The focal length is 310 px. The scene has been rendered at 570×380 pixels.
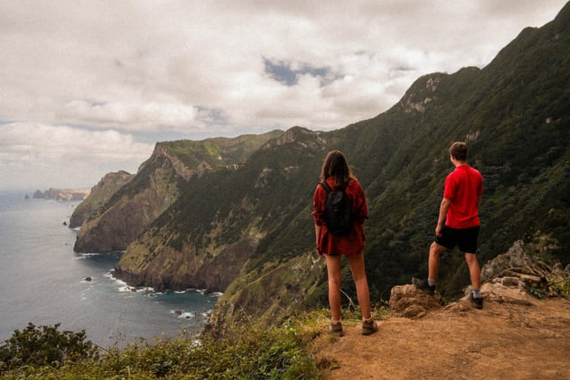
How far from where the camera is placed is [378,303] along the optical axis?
8744 millimetres

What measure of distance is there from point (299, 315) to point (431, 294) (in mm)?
3368

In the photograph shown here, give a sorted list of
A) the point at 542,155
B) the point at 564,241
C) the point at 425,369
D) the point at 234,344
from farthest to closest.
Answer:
the point at 542,155 → the point at 564,241 → the point at 234,344 → the point at 425,369

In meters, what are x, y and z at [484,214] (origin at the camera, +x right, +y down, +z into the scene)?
(42.10, 5.17, 65.22)

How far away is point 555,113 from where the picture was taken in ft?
254

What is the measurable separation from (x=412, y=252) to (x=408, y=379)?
74.3 meters

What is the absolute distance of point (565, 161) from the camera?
5737cm

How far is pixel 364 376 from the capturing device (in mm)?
4774

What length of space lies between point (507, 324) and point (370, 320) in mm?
2794

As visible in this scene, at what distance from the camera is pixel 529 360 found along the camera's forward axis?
15.9ft

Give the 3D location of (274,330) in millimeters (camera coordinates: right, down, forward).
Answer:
(-216, 2978, 6641)

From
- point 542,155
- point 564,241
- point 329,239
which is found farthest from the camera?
point 542,155

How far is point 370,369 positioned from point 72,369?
19.5 ft

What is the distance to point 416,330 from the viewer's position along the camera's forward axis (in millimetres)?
6110

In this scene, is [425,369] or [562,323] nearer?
[425,369]

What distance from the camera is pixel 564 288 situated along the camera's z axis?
8.35m

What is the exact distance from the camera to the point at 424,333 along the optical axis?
5.96m

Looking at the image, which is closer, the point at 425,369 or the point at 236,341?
the point at 425,369

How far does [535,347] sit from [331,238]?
3.92 metres

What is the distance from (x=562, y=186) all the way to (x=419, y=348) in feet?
200

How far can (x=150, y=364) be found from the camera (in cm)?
662

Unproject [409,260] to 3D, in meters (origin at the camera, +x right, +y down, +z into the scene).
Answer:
(28.56, 16.21, 71.34)

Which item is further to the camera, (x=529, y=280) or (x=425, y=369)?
(x=529, y=280)
